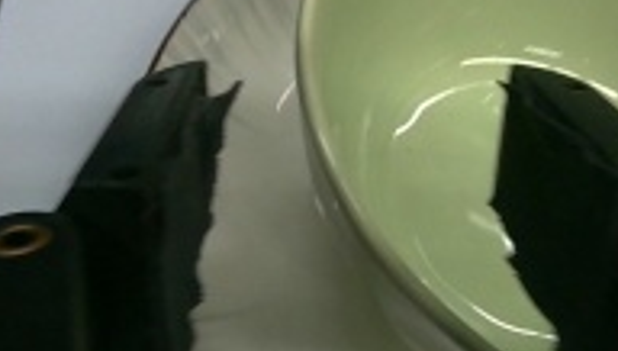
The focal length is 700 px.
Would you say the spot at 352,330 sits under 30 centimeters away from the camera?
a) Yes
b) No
a)
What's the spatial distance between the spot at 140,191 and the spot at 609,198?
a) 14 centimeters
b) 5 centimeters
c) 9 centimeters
b)
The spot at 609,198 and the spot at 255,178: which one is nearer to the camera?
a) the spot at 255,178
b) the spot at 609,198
b)
